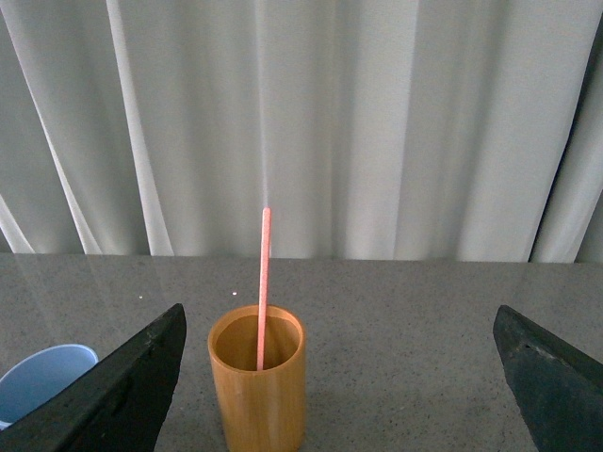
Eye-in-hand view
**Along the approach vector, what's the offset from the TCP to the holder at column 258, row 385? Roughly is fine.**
11 centimetres

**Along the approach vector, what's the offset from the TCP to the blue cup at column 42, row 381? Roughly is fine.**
15 centimetres

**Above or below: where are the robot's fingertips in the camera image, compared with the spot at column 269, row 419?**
above

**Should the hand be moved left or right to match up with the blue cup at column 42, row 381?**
left

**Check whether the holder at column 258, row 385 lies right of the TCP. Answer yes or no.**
no

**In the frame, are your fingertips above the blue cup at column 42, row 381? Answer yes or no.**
yes

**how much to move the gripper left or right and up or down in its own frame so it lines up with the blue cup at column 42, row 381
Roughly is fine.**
24 centimetres left, 22 centimetres down

